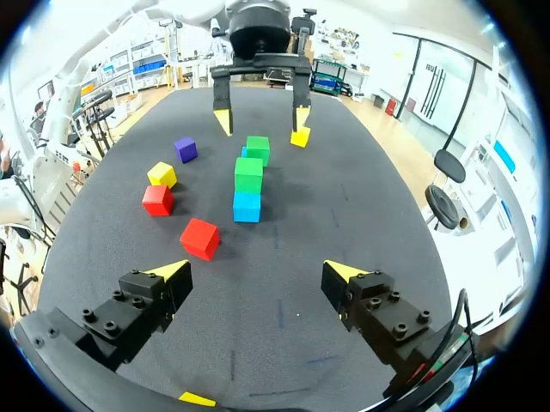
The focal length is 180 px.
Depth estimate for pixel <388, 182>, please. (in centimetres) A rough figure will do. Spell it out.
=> thirty centimetres
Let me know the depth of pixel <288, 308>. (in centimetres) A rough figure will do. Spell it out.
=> sixteen centimetres
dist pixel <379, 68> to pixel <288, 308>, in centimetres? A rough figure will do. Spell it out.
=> five hundred thirty-seven centimetres
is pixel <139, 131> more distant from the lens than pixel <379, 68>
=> no
